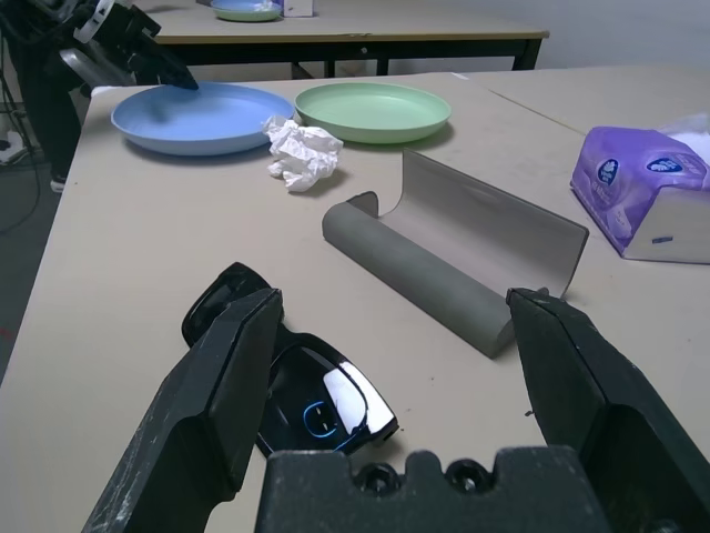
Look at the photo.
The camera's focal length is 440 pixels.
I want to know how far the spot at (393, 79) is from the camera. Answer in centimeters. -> Approximately 72.9 centimeters.
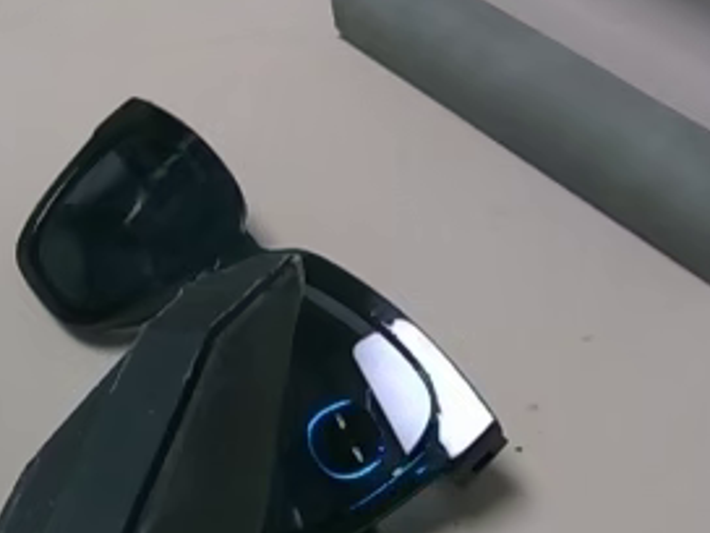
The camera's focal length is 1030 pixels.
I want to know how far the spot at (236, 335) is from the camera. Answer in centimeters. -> Approximately 10.7 centimeters.
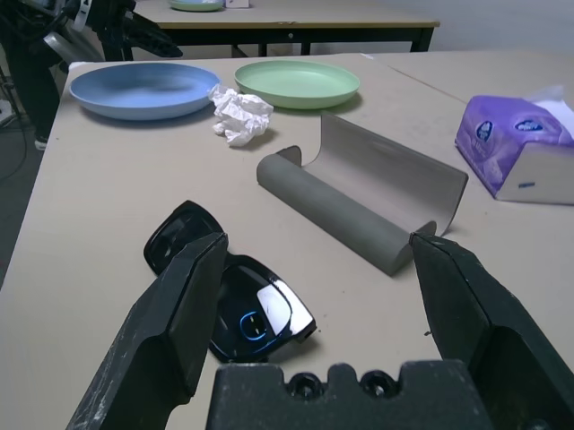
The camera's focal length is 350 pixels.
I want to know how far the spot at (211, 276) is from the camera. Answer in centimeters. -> Approximately 10.9 centimeters.
